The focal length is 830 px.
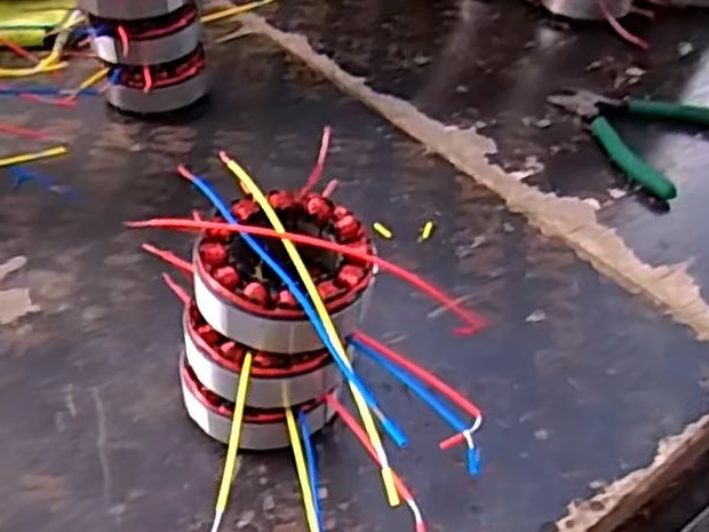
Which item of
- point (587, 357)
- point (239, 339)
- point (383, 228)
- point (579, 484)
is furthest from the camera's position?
point (383, 228)

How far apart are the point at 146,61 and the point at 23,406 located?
0.995 ft

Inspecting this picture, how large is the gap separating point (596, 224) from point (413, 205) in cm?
12.6

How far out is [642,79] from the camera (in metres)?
0.760

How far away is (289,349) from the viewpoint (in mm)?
400

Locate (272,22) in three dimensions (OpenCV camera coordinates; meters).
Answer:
(-0.076, -0.220, 0.777)

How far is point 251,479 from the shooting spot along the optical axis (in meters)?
0.432

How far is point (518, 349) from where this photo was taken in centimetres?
52.2

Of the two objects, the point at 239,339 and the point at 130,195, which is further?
the point at 130,195

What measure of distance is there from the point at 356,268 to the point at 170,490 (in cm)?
15.3

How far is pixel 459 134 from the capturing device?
0.673 meters

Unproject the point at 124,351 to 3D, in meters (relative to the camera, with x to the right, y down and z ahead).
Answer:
(-0.139, 0.052, 0.489)

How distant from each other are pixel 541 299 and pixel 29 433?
0.327 metres

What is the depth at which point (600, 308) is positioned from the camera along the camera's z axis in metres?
0.548

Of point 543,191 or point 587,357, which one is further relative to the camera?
point 543,191

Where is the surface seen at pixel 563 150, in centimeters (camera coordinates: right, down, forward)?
(15.8, -8.7, 67.0)

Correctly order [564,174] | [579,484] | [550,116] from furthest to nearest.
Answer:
1. [550,116]
2. [564,174]
3. [579,484]

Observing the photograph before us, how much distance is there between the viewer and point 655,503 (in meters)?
1.037

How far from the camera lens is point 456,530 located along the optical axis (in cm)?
42.1

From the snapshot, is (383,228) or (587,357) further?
(383,228)

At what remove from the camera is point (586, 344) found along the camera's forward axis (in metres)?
0.525

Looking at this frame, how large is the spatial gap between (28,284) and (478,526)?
31.9cm

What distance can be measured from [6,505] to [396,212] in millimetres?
327
